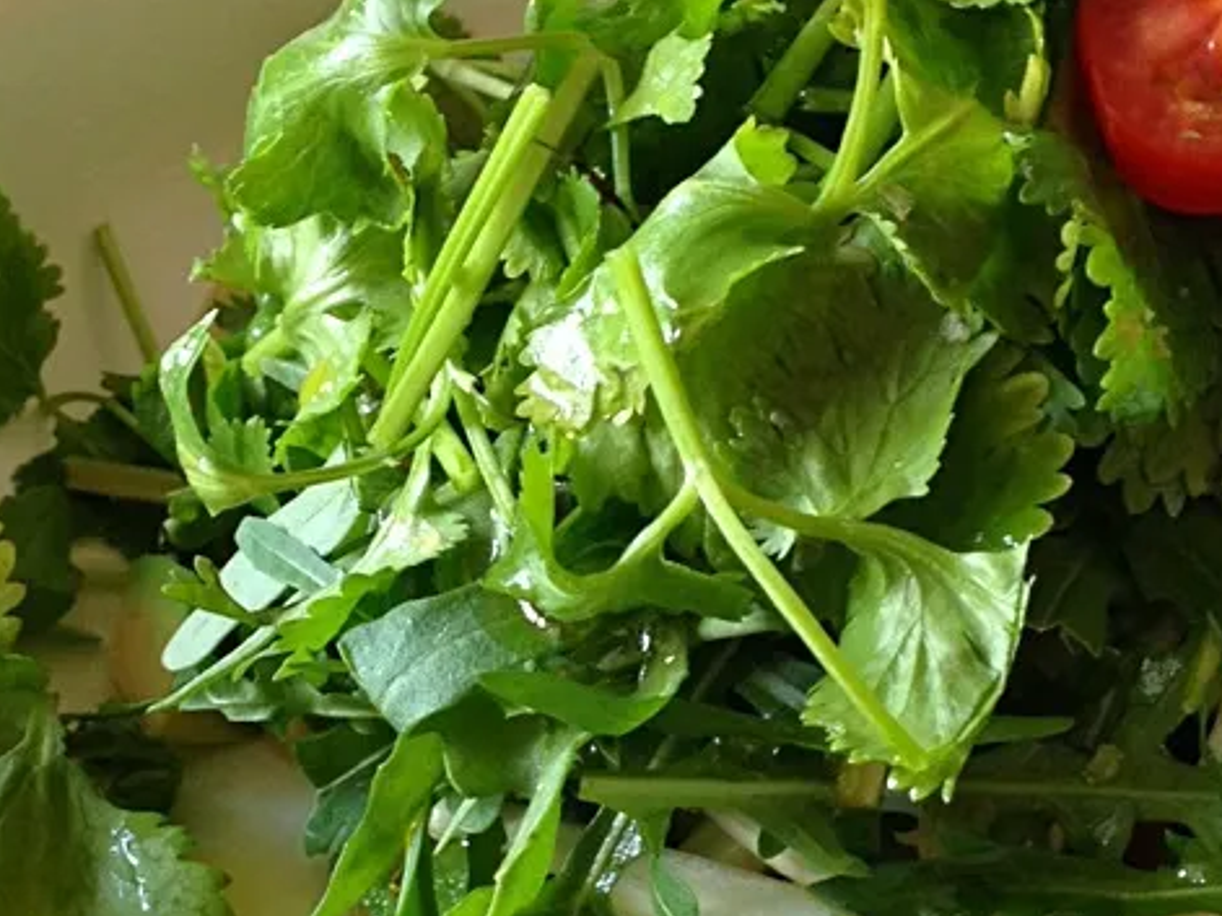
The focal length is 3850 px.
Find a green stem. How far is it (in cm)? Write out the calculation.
Location: (727, 509)
Edges: (608, 260), (914, 769)
Size in pixels = √((914 − 608)² + (769 − 260)²) = 594 px
Actual size ≈ 4.2 cm
Depth = focal length × actual size / size in pixels = 3850 × 4.2 / 594 = 27.2 cm
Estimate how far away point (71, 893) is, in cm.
30.1
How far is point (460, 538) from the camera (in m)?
0.293
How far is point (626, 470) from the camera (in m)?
0.280
